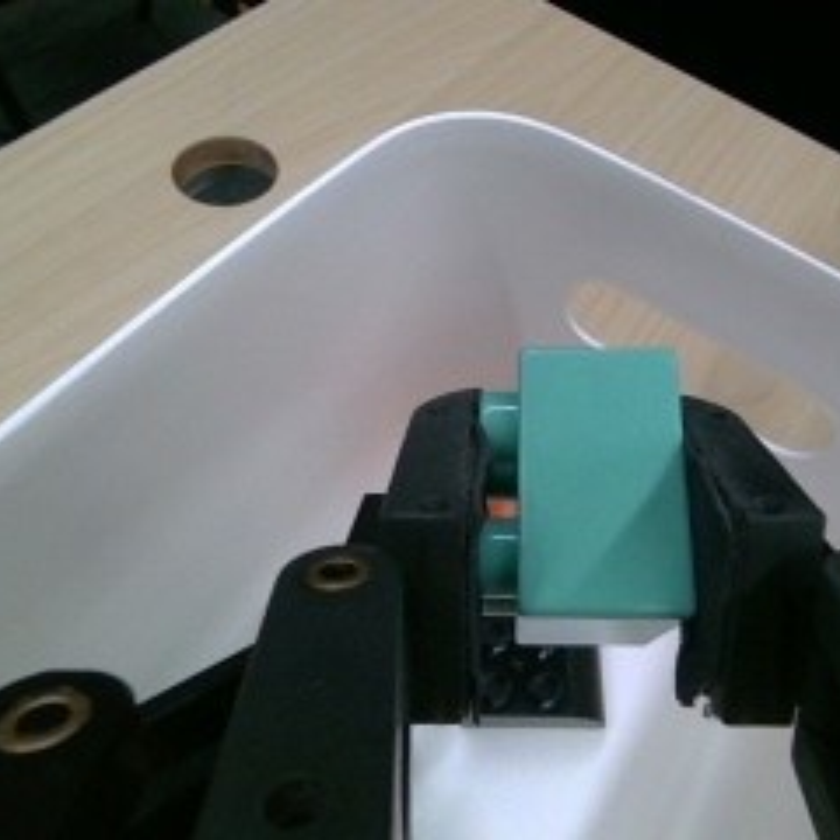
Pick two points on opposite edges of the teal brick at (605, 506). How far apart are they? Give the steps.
Physical span ≈ 4.0 cm
Edge pixels: (605, 351), (605, 642)
Apparent span = 642 − 351 = 291 px
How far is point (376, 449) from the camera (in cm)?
26.6
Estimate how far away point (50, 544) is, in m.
0.149
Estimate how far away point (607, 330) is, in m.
0.351
